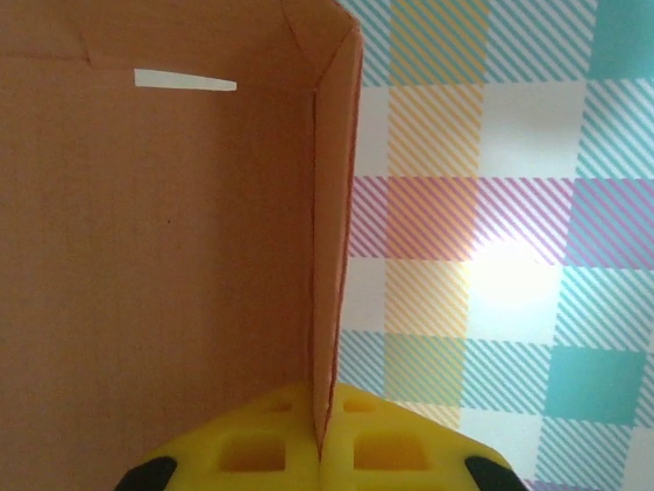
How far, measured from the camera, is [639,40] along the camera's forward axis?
0.395m

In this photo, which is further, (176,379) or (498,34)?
(498,34)

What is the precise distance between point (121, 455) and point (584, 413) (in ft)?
1.747

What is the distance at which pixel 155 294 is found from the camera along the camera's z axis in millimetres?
96

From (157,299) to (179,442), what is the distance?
0.036 metres

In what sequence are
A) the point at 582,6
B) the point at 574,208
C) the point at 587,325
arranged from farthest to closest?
the point at 587,325, the point at 574,208, the point at 582,6

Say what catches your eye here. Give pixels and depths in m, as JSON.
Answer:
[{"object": "paper box", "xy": [118, 246], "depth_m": 0.093}]

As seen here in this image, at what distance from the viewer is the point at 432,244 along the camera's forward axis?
1.565 feet

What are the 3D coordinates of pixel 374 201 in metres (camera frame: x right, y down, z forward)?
(0.048, -0.045, 0.475)

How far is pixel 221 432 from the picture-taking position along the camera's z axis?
71mm

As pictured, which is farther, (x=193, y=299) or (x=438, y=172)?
(x=438, y=172)

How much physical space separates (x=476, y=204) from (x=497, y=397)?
22.1 cm

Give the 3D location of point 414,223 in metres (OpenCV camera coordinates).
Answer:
(0.090, -0.022, 0.474)

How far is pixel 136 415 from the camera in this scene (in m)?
0.099

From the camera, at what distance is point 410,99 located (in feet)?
1.442

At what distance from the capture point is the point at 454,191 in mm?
458

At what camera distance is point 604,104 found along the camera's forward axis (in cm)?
41.3

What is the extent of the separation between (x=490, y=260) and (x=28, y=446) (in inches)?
17.39
